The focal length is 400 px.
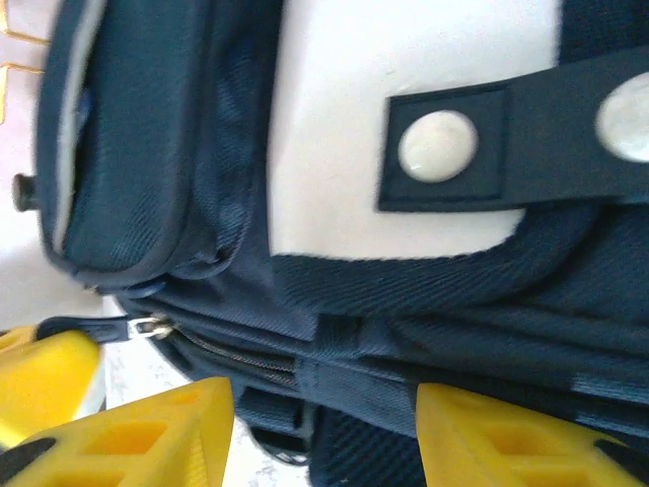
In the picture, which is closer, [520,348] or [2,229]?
[520,348]

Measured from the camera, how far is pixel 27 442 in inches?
2.49

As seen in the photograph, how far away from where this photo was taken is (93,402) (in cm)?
14.1

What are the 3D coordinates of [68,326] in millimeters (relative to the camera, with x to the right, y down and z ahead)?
(-93, 29, 144)

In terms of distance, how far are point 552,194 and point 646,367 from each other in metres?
0.03

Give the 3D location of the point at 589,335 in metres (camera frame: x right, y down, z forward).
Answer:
(0.045, 0.015, 0.067)

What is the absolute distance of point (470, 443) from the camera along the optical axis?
0.06 meters

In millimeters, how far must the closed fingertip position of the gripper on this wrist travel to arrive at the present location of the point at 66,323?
107

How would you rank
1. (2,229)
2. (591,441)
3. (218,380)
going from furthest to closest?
(2,229) > (218,380) > (591,441)

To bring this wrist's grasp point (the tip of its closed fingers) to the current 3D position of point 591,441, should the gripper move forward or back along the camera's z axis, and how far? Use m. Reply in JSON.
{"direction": "back", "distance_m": 0.030}

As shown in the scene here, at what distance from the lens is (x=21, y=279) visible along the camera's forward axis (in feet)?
1.80

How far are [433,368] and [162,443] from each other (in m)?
0.06

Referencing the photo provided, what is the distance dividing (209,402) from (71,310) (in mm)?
630

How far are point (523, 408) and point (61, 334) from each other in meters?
0.15

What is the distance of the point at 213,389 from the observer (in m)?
0.08

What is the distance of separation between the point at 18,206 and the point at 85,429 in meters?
0.46

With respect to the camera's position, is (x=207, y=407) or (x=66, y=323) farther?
(x=66, y=323)

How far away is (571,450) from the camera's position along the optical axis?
61 millimetres

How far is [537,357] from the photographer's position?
0.233 ft

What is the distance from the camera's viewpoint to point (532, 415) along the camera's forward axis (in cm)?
7.2

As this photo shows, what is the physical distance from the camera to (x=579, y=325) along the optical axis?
0.07 metres

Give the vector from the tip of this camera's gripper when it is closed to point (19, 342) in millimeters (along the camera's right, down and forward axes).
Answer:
(-111, -1, 51)

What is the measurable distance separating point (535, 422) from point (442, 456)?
0.02 metres

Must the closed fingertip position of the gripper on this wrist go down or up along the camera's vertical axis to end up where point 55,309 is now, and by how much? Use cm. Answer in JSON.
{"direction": "down", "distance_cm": 5.6}

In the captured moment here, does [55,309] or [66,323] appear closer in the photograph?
[66,323]

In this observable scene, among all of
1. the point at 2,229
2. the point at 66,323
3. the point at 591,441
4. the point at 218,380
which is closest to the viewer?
the point at 591,441

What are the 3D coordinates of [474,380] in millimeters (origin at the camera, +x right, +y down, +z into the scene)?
(31, 27, 81)
